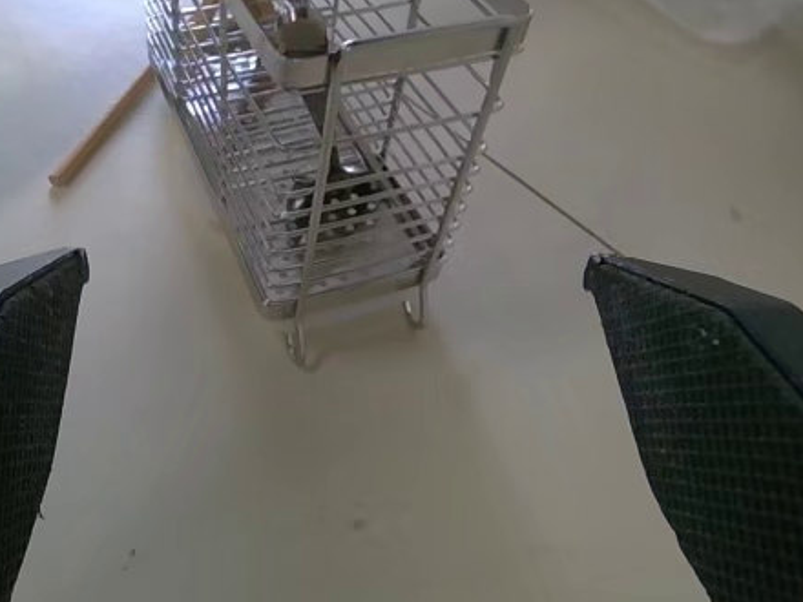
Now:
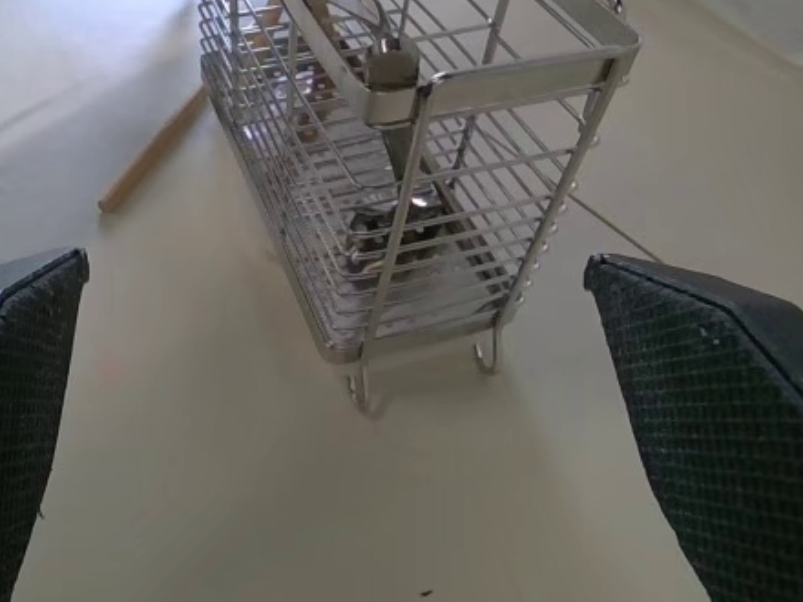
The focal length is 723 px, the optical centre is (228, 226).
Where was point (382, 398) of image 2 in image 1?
[318, 353]
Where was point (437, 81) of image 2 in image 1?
[345, 48]
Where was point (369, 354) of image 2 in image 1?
[303, 311]
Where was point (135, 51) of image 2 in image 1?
[85, 32]
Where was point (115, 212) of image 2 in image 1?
[67, 185]
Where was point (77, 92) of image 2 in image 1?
[28, 71]
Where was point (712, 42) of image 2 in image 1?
[633, 20]
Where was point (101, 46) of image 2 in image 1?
[51, 27]
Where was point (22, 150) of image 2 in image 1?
out of view
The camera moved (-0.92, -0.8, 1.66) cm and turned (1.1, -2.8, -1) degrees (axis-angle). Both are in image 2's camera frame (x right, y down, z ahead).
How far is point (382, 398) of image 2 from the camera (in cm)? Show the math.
Match in image 1: (318, 353)
Lens distortion: small
Corrected for the turn = (318, 353) rotated by (-1.1, 2.8, 1) degrees = (352, 370)
Parallax in x = 352 - 382 = -30 px
Pixels from centre = 352 - 228 = 124 px
Depth = (focal length * move right - pixels from centre * move ahead) / parallax = (723 * (-0.92) - 124 * 1.66) / (-30) = (-665.16 - 205.84) / (-30) = -871 / (-30) = 29.0 cm
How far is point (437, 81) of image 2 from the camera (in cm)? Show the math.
Match in image 1: (345, 48)
Lens distortion: small
Corrected for the turn = (345, 48) rotated by (-1.1, 2.8, 1) degrees = (384, 63)
Parallax in x = 384 - 437 = -53 px
Pixels from centre = 384 - 228 = 156 px
Depth = (focal length * move right - pixels from centre * move ahead) / parallax = (723 * (-0.92) - 156 * 1.66) / (-53) = (-665.16 - 258.96) / (-53) = -924.12 / (-53) = 17.4 cm
